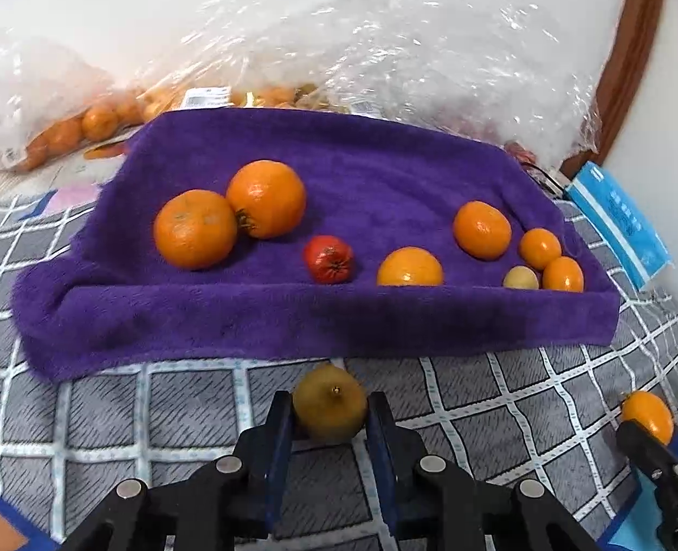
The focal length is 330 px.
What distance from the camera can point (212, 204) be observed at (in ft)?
0.494

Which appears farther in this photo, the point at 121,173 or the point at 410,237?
the point at 410,237

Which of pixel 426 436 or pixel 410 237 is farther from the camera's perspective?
pixel 410 237

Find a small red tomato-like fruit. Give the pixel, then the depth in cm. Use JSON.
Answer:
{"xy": [329, 259], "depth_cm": 15.7}

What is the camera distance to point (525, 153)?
0.362 m

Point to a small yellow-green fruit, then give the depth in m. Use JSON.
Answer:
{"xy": [330, 409], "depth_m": 0.104}

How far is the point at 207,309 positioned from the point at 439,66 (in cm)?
30.8

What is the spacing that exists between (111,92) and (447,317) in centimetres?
40.2

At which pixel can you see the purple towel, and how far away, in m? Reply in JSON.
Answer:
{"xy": [367, 185], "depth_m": 0.249}

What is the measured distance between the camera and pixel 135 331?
10.9cm

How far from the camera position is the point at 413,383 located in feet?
0.468

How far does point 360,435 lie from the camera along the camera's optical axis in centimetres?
12.1

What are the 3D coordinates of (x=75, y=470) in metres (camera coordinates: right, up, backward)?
(-0.100, -0.070, -0.080)

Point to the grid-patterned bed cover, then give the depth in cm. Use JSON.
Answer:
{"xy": [128, 417], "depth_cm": 10.2}

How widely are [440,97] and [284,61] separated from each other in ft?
0.527

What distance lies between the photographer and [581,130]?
368 millimetres

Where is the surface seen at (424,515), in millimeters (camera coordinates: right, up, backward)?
(20, -54, -60)

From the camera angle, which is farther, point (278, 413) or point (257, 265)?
point (257, 265)

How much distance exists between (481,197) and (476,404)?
20.3 cm

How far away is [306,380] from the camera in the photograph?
11.1 cm

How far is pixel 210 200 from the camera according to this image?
15.1 centimetres
